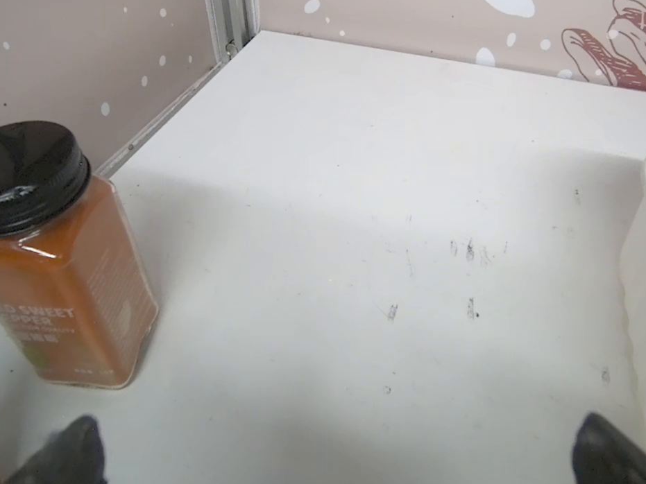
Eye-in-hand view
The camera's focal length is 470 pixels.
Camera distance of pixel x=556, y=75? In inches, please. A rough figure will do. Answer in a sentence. The depth of pixel x=556, y=75 is 17 inches.
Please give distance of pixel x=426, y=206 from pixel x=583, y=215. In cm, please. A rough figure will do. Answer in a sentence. In the real scene, pixel x=426, y=206 and pixel x=583, y=215 are separated by 10 centimeters, point to point.
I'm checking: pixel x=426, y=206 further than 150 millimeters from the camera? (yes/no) Yes
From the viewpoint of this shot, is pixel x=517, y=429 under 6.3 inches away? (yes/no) No
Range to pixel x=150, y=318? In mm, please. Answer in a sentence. The z-distance from the camera to pixel x=150, y=318 is 232 millimeters.
